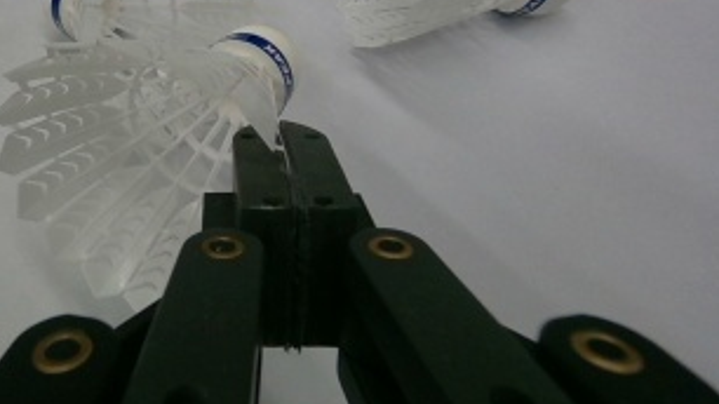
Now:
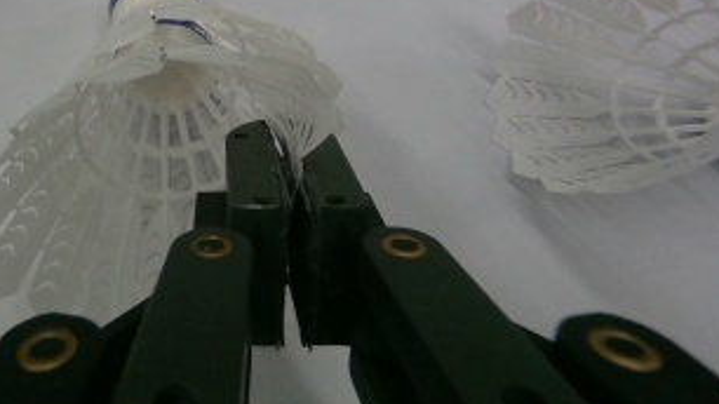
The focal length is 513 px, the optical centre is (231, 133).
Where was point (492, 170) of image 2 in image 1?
[340, 48]
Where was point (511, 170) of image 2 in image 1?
[352, 45]
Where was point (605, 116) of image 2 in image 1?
[420, 3]
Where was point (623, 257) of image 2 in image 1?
[431, 87]
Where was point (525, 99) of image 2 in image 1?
[363, 1]
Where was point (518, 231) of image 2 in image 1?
[358, 83]
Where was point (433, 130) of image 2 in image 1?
[297, 29]
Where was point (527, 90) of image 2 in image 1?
out of view
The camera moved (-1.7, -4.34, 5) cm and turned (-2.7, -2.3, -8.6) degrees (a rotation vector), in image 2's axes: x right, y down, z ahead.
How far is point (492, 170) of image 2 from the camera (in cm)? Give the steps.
Match in image 1: (340, 48)
Lens distortion: small
Corrected for the turn = (340, 48) rotated by (2.7, 2.3, 8.6) degrees = (376, 41)
Parallax in y = 41 - 170 = -129 px
Pixels from centre = 41 - 133 = -92 px
Depth = (focal length · move down - pixels from centre · move ahead) / parallax = (513 · (-4.34) - (-92) · 5) / (-129) = (-2226.42 - (-460)) / (-129) = -1766.42 / (-129) = 13.7 cm
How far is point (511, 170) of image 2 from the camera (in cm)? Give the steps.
Match in image 1: (352, 45)
Lens distortion: small
Corrected for the turn = (352, 45) rotated by (2.7, 2.3, 8.6) degrees = (389, 40)
Parallax in y = 40 - 170 = -130 px
Pixels from centre = 40 - 133 = -93 px
Depth = (focal length · move down - pixels from centre · move ahead) / parallax = (513 · (-4.34) - (-93) · 5) / (-130) = (-2226.42 - (-465)) / (-130) = -1761.42 / (-130) = 13.5 cm
